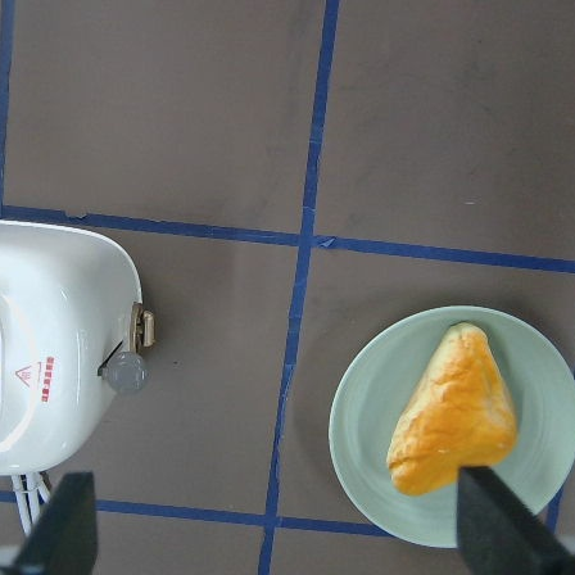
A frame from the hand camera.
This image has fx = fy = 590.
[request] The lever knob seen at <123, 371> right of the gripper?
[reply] Nope.
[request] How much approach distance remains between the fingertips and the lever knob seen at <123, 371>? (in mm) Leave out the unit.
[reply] 174
